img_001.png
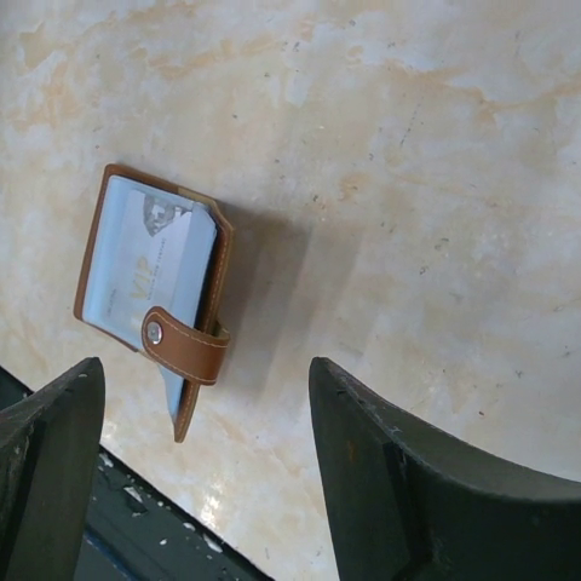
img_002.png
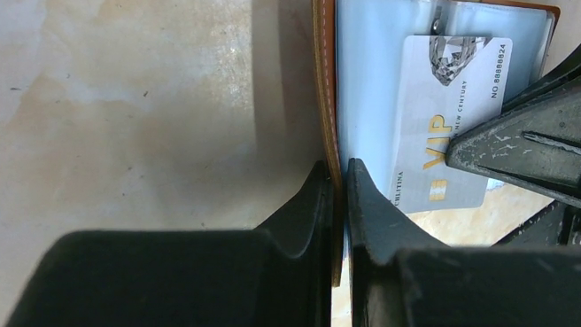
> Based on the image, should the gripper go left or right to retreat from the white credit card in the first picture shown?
right
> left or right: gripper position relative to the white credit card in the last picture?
left
